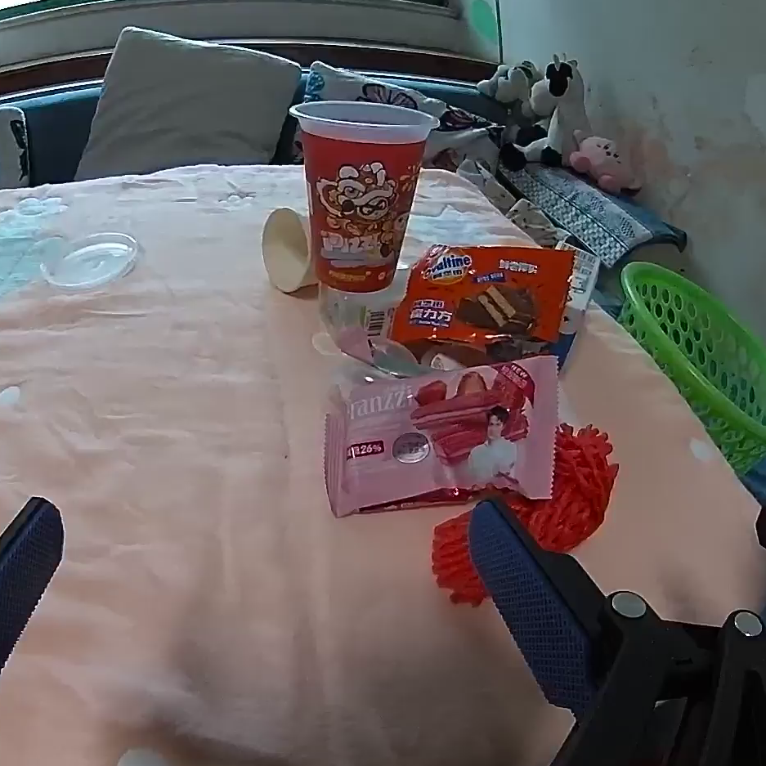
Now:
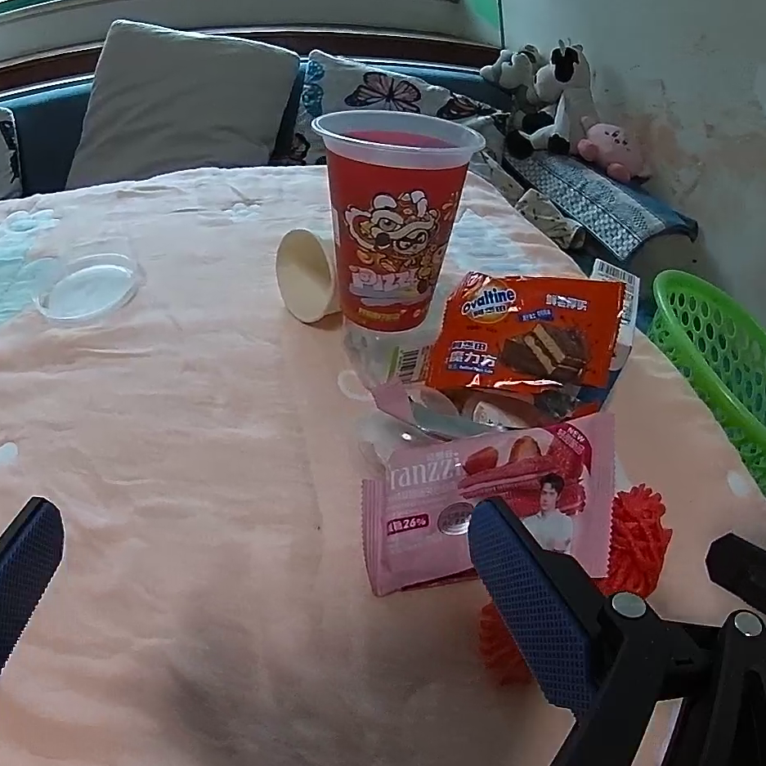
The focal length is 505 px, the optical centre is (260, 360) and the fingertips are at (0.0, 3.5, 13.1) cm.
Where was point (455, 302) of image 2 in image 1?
[418, 269]
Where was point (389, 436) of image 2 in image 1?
[354, 381]
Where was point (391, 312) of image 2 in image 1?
[357, 273]
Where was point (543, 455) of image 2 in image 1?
[488, 390]
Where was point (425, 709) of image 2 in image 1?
[381, 619]
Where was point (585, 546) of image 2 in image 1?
[528, 469]
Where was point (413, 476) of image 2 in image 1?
[370, 406]
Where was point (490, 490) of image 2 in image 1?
[442, 423]
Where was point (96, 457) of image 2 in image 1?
[93, 396]
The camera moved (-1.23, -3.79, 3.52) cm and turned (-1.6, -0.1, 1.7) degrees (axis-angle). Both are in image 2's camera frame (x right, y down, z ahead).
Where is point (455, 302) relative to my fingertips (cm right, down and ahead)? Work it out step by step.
Same point in image 1: (418, 269)
Lens distortion: small
Corrected for the turn = (418, 269) rotated by (1.6, 0.1, -1.7) degrees = (417, 250)
Parallax in y = 250 - 302 = -52 px
Pixels from centre = 250 - 360 = -110 px
Depth = (focal length × move down - pixels from centre × move ahead) / parallax = (505 × (-3.79) - (-110) × 3.52) / (-52) = (-1913.95 - (-387.2)) / (-52) = -1526.75 / (-52) = 29.4 cm
Right of the camera ≈ 12.1 cm
Down from the camera ≈ -3.6 cm
From the fingertips = (right, down, depth) - fingertips = (12.1, -3.6, 29.4) - (0.0, 3.5, 13.1) = (12.1, -7.1, 16.3) cm
Between the fingers? no
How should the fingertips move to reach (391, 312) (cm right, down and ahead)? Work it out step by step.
Same point in image 1: (357, 273)
Lens distortion: small
Corrected for the turn = (357, 273) rotated by (1.6, 0.1, -1.7) degrees = (356, 255)
Parallax in y = 255 - 312 = -57 px
Pixels from centre = 255 - 360 = -105 px
Depth = (focal length × move down - pixels from centre × move ahead) / parallax = (505 × (-3.79) - (-105) × 3.52) / (-57) = (-1913.95 - (-369.6)) / (-57) = -1544.35 / (-57) = 27.1 cm
Right of the camera ≈ 7.2 cm
Down from the camera ≈ -2.6 cm
From the fingertips = (right, down, depth) - fingertips = (7.2, -2.6, 27.1) - (0.0, 3.5, 13.1) = (7.2, -6.1, 14.0) cm
Between the fingers? no
